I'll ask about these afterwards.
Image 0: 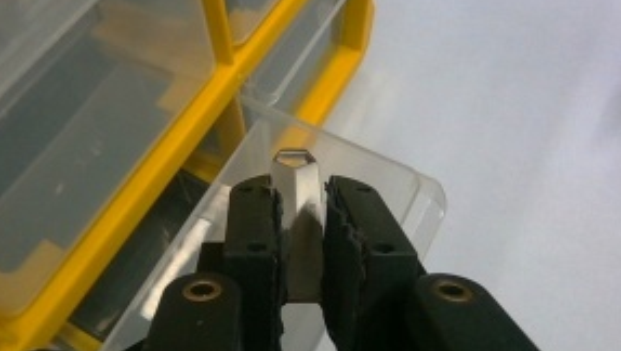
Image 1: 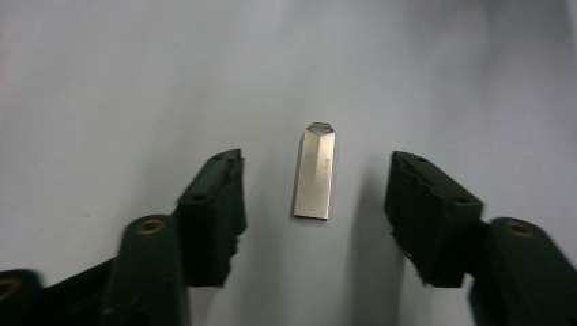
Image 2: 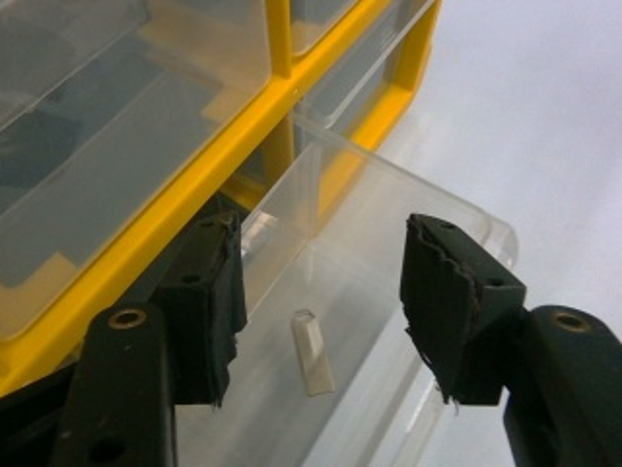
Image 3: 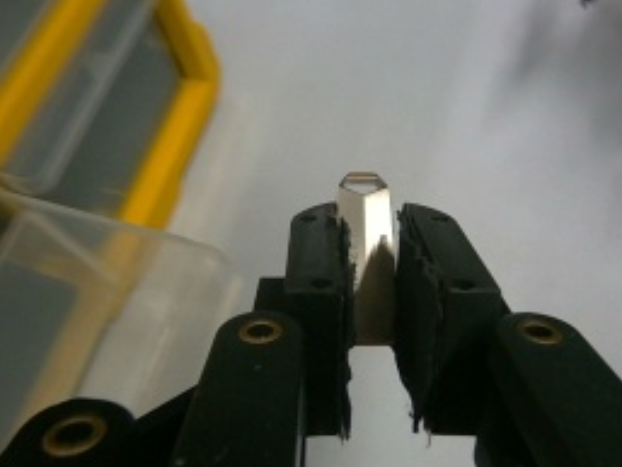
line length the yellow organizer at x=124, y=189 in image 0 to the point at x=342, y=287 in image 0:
10.0cm
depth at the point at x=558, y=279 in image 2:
24.3cm
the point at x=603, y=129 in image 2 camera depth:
29.6cm
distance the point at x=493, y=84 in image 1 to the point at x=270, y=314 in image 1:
13.1cm
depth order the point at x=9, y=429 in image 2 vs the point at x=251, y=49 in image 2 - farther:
the point at x=251, y=49 in image 2
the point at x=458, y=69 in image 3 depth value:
31.2cm
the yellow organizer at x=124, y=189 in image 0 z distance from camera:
15.3cm
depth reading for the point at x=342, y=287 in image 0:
8.2cm
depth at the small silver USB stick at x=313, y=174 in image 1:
11.4cm
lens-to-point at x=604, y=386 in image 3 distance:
6.0cm
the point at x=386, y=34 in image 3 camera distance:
32.9cm
